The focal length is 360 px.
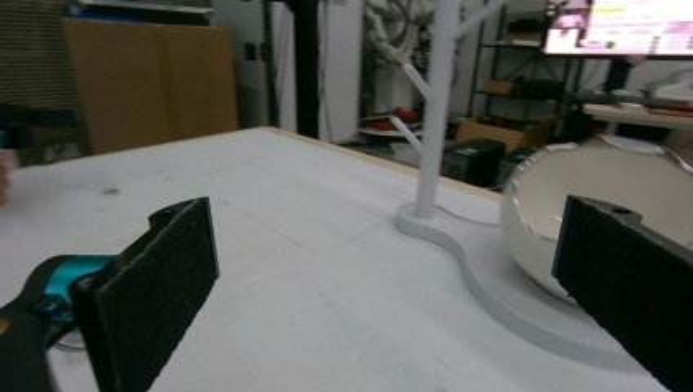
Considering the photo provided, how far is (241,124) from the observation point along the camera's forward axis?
238.7cm

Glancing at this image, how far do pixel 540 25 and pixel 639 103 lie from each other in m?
1.449

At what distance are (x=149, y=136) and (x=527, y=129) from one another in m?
2.032

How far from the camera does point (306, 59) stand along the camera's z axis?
133.9 cm

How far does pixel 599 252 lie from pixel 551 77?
3.048m

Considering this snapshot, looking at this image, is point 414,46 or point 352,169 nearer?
point 352,169

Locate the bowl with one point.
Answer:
(556,213)

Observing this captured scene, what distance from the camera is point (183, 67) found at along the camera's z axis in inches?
69.05

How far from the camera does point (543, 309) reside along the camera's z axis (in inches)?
9.64

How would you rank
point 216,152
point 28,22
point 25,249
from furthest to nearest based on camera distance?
1. point 28,22
2. point 216,152
3. point 25,249

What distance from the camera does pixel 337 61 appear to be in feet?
8.056

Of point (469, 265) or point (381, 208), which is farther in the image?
point (381, 208)

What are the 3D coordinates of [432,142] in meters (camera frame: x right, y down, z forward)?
(0.084, -0.051, 0.345)

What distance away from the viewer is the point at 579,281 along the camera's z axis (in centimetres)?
8.5

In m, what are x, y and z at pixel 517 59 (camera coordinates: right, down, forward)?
(1.316, -1.045, 2.713)

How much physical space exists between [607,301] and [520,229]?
0.181 meters

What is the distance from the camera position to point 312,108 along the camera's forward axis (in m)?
1.415

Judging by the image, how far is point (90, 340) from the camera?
0.173 feet
